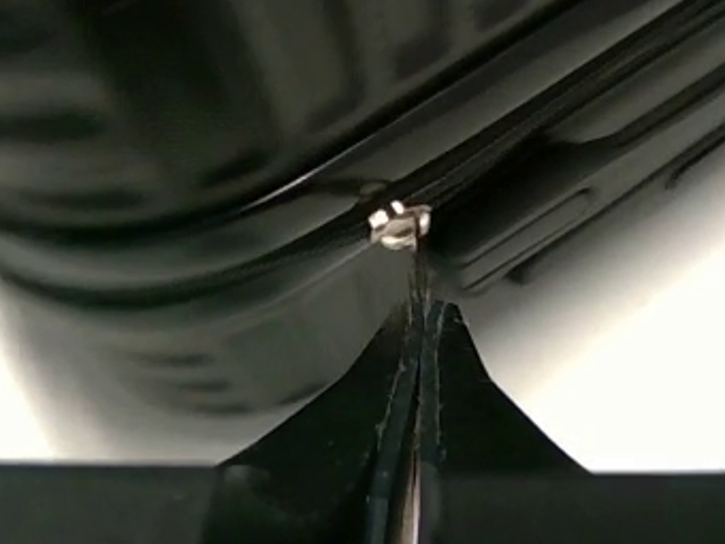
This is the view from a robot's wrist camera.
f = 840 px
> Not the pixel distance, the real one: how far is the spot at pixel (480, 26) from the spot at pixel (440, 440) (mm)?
100
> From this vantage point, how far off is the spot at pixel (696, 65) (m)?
0.208
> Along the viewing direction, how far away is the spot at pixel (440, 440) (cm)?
8.6
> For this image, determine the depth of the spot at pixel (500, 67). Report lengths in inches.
6.6
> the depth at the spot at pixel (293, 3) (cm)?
13.5
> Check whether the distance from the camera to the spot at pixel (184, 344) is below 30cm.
Yes
